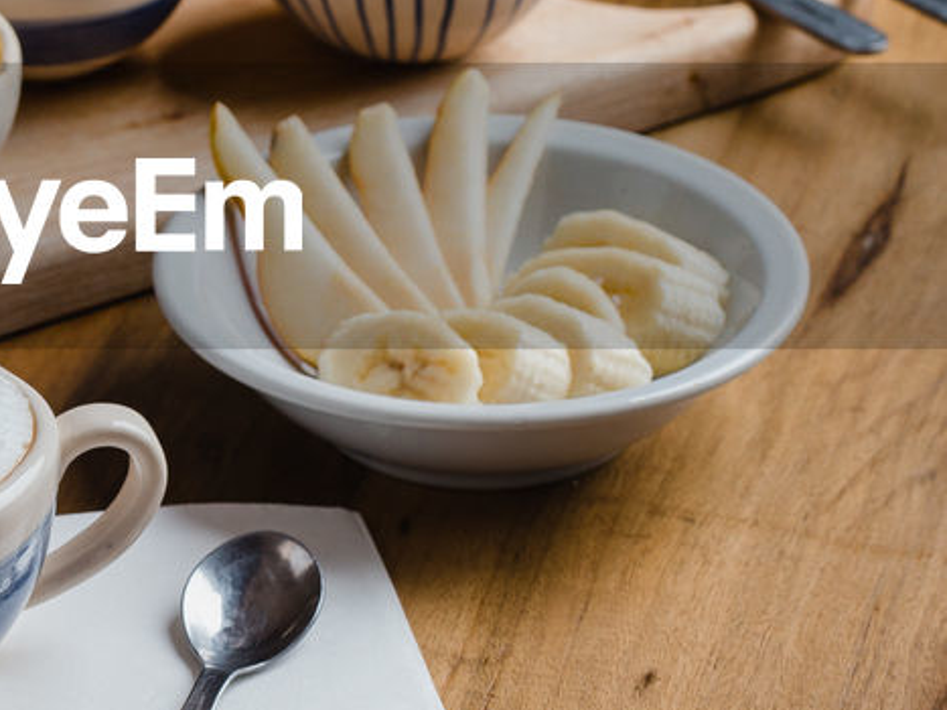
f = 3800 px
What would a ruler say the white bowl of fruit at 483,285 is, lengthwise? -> 14.7 cm
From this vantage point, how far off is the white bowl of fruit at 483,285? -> 86.5 cm
